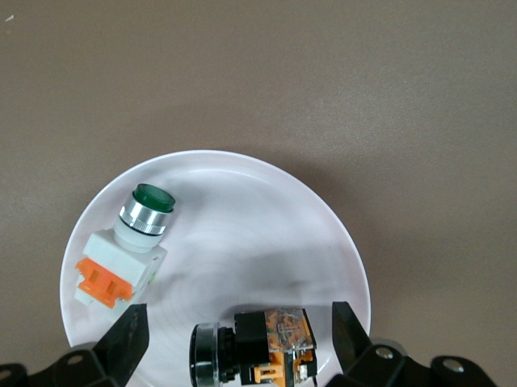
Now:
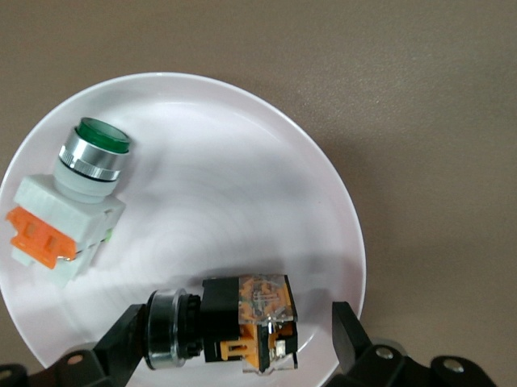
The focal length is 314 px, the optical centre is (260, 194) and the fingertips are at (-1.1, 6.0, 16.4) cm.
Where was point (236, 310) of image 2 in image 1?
[265, 341]
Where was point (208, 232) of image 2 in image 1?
[237, 272]
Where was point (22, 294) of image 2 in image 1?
[79, 329]
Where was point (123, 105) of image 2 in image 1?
[169, 171]
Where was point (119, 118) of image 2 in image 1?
[164, 181]
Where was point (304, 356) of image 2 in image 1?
[322, 378]
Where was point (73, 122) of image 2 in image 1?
[130, 186]
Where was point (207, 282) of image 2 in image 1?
[238, 316]
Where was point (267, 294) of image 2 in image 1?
[290, 326]
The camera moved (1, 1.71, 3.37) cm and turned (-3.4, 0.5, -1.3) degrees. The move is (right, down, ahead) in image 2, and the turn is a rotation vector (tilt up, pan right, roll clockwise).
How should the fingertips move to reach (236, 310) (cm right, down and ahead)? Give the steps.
Same point in image 1: (265, 341)
Lens distortion: small
Corrected for the turn = (265, 341) rotated by (3.4, -0.5, 1.3) degrees = (259, 319)
Shift in x = 259 − 236 = 23 px
Pixels from centre = 259 − 260 = -1 px
Depth = (focal length × move right − pixels from centre × move ahead) / shift = (314 × 1 − (-1) × 3.37) / 23 = (314 − (-3.37)) / 23 = 317.37 / 23 = 13.8 cm
Right of the camera = (x − centre x) × depth / focal length = (236 − 260) × 13.8 / 314 = -1.1 cm
Down from the camera = (y − centre y) × depth / focal length = (310 − 194) × 13.8 / 314 = 5.1 cm
From the fingertips = (right, down, depth) − fingertips = (-1.1, 5.1, 13.8) − (-1.1, 6.0, 16.4) = (0.0, -0.9, -2.6) cm
Between the fingers? maybe
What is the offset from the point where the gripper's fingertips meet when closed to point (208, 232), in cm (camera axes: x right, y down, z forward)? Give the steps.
Same point in image 1: (237, 272)
Lens distortion: small
Corrected for the turn = (237, 272) rotated by (3.4, -0.5, 1.3) degrees = (233, 252)
Shift in x = 233 − 208 = 25 px
Pixels from centre = 233 − 260 = -27 px
Depth = (focal length × move right − pixels from centre × move ahead) / shift = (314 × 1 − (-27) × 3.37) / 25 = (314 − (-90.99)) / 25 = 404.99 / 25 = 16.2 cm
Right of the camera = (x − centre x) × depth / focal length = (208 − 260) × 16.2 / 314 = -2.7 cm
Down from the camera = (y − centre y) × depth / focal length = (232 − 194) × 16.2 / 314 = 2.0 cm
From the fingertips = (right, down, depth) − fingertips = (-2.7, 2.0, 16.2) − (-1.1, 6.0, 16.4) = (-1.6, -4.0, -0.2) cm
Between the fingers? no
